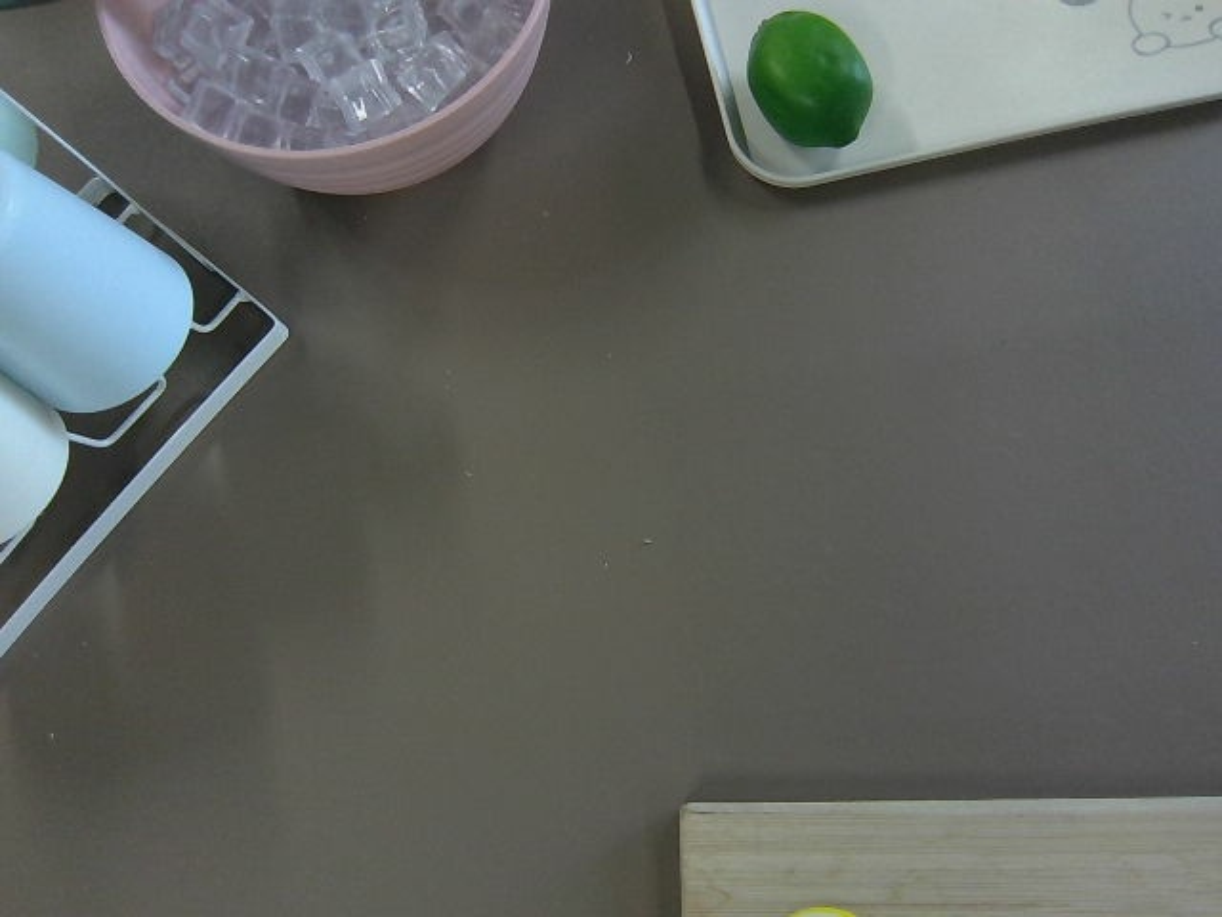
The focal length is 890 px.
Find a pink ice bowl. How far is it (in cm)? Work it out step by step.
Location: (325, 88)
Edges: (138, 97), (520, 97)
Span in pixels = 520 − 138 = 382 px
True span ≈ 15.4 cm
Distance = focal length × true span / span in pixels = 890 × 15.4 / 382 = 35.9 cm
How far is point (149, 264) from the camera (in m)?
0.327
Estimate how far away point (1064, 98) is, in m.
0.443
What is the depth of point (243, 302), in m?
0.428
